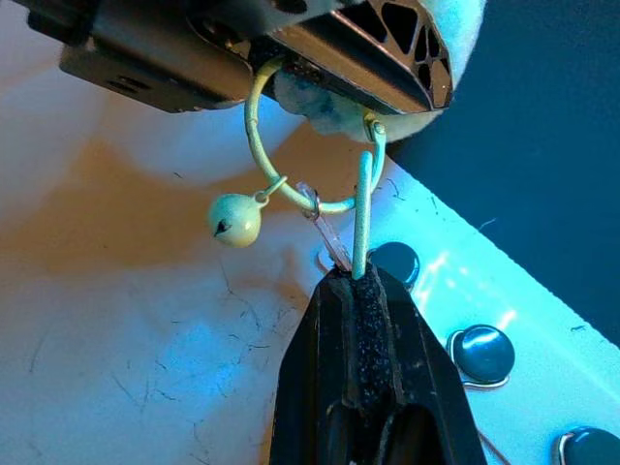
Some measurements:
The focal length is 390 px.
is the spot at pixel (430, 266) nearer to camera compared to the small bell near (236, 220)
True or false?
false
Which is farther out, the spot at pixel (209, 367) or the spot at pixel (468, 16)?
spot at pixel (209, 367)
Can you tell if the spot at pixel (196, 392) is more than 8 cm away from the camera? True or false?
true
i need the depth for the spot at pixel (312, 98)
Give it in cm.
9.8
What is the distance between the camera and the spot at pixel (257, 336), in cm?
13.8
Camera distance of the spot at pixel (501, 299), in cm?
13.8
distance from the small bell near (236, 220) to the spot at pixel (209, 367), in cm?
7.1
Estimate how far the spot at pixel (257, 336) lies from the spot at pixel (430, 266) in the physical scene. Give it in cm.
6.8
